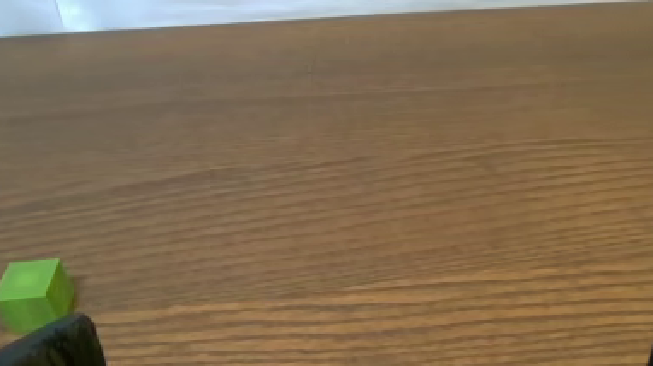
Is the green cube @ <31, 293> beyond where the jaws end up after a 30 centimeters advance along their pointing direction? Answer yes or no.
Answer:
No.
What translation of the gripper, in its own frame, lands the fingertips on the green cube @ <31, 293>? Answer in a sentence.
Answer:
The TCP reaches the green cube @ <31, 293> after a tool-frame translation of 17.8 centimeters to the left, 11.5 centimeters down and 14.7 centimeters forward.
